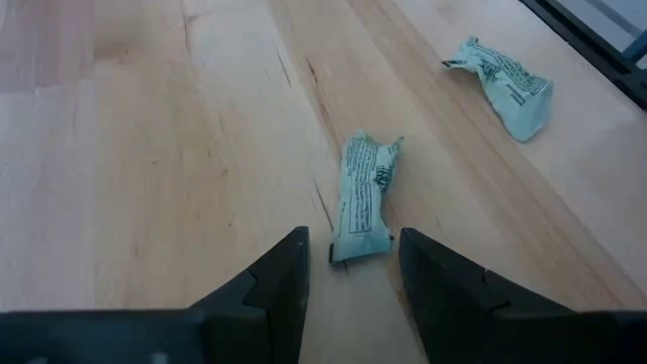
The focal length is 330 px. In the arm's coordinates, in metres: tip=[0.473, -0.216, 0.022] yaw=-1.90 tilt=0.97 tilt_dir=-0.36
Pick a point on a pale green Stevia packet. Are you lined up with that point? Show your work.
Pale green Stevia packet: at (367, 171)
Going straight down, the gripper lands at: (356, 242)
Gap right in the picture ≈ 0.004 m
Gap up in the picture ≈ 0.020 m
Picture right, in the arm's axes = (cos(yaw), sin(yaw)) = (cos(-1.90), sin(-1.90)) = (-0.323, -0.946)
Picture up, in the arm's axes = (-sin(yaw), cos(yaw)) = (0.946, -0.323)
Move = gap right × picture right + gap up × picture up = 0.004 × (-0.323, -0.946) + 0.020 × (0.946, -0.323) = (0.018, -0.010) m
New position = tip + move = (0.473, -0.216) + (0.018, -0.010) = (0.491, -0.226) m
Length of the move = √(0.018² + (-0.010)²) = 0.021 m
Lined up (within 0.02 m)? 0.021 ≥ 0.02, so no
